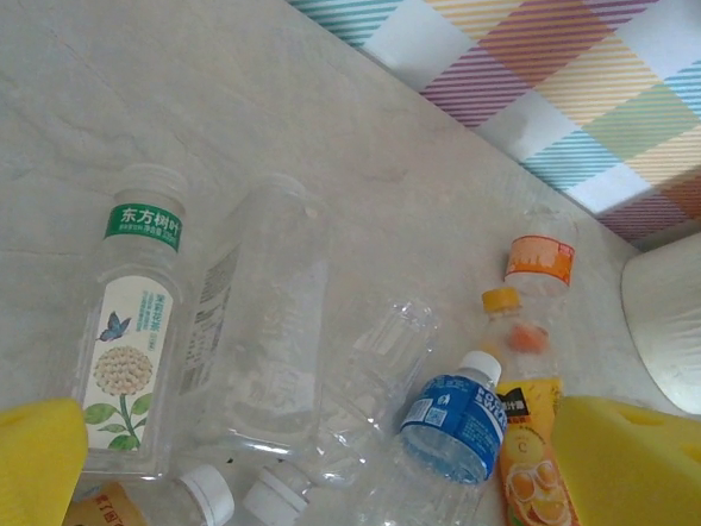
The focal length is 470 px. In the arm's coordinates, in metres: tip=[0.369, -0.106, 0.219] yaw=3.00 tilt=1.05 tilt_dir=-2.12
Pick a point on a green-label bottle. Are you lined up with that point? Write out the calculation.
Green-label bottle: pixel (137, 315)
Spot straight below the gripper: (130, 455)
Offset right in the image ≈ -0.007 m
Offset up in the image ≈ 0.060 m
Image right, in the arm's axes = (cos(yaw), sin(yaw)) = (cos(3.00), sin(3.00)) = (-0.990, 0.141)
Image up, in the arm's axes = (-sin(yaw), cos(yaw)) = (-0.141, -0.990)
Move = offset right * image right + offset up * image up = -0.007 * (-0.990, 0.141) + 0.060 * (-0.141, -0.990) = (-0.002, -0.060) m
Target = tip + move = (0.369, -0.106) + (-0.002, -0.060) = (0.367, -0.166) m
Distance to move = sqrt((-0.002)^2 + (-0.060)^2) = 0.060 m
Lined up (within 0.02 m)? 0.060 >= 0.02, so no
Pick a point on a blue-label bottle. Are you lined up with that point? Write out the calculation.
Blue-label bottle: pixel (452, 417)
Spot straight below the gripper: (130, 455)
Offset right in the image ≈ 0.199 m
Offset up in the image ≈ 0.027 m
Image right, in the arm's axes = (cos(yaw), sin(yaw)) = (cos(3.00), sin(3.00)) = (-0.990, 0.141)
Image up, in the arm's axes = (-sin(yaw), cos(yaw)) = (-0.141, -0.990)
Move = offset right * image right + offset up * image up = 0.199 * (-0.990, 0.141) + 0.027 * (-0.141, -0.990) = (-0.201, 0.001) m
Target = tip + move = (0.369, -0.106) + (-0.201, 0.001) = (0.168, -0.105) m
Distance to move = sqrt((-0.201)^2 + 0.001^2) = 0.201 m
Lined up (within 0.02 m)? 0.201 >= 0.02, so no
